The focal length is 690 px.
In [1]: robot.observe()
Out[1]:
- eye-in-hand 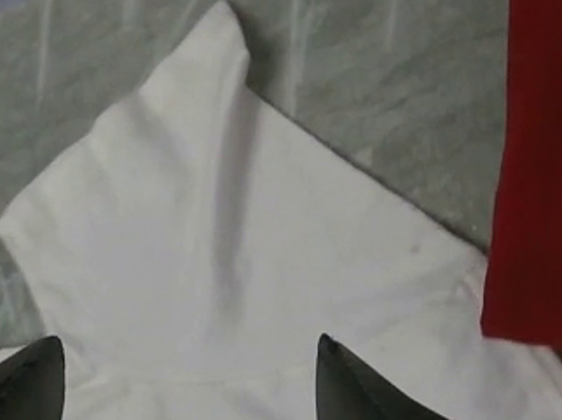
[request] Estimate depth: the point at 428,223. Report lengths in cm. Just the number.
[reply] 29.5
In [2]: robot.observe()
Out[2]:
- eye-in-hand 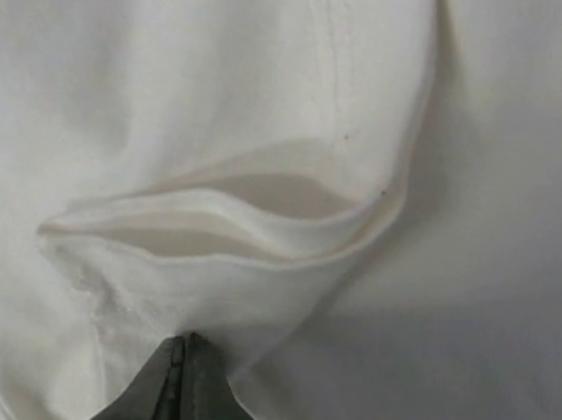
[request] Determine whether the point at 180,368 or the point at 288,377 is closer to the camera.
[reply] point at 180,368
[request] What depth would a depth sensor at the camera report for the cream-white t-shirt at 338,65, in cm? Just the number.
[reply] 11.3
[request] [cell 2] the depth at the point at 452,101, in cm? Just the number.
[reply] 10.8
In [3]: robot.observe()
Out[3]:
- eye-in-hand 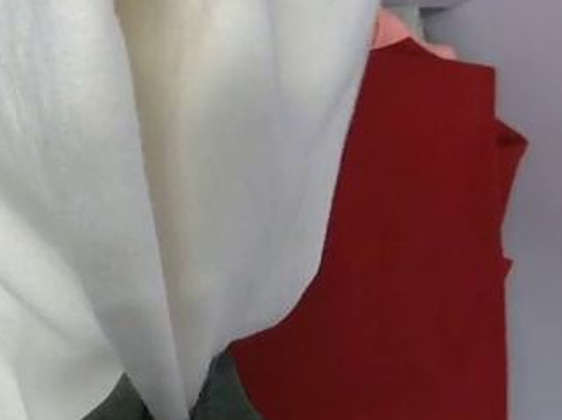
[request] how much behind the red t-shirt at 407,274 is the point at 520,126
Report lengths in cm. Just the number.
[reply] 7.8
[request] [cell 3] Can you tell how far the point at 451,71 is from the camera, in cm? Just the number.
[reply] 38.3
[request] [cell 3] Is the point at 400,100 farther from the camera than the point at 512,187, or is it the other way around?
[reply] point at 512,187
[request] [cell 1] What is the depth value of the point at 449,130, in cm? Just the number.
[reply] 29.4
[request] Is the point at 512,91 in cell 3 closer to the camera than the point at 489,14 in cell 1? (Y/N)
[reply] N
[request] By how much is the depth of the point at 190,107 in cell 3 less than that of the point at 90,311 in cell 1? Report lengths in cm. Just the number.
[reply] 23.7
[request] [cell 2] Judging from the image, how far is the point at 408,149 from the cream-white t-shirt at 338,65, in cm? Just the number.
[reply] 1.8
